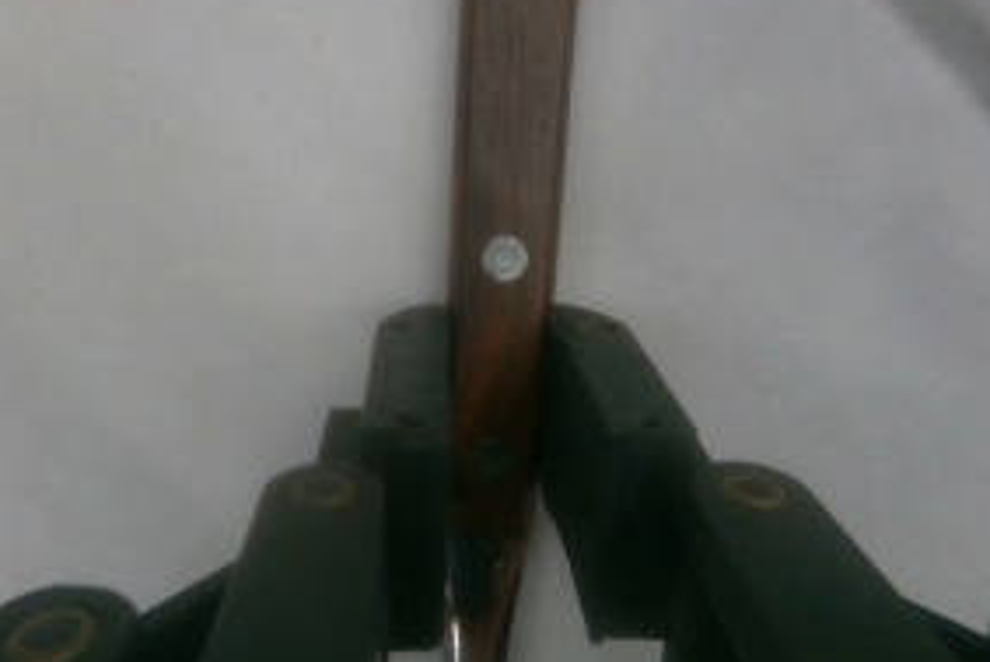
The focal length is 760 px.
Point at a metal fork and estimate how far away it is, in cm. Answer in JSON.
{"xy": [512, 229], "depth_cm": 8.6}
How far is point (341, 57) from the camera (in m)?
0.108
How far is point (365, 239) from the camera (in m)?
0.109
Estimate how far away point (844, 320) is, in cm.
10.8
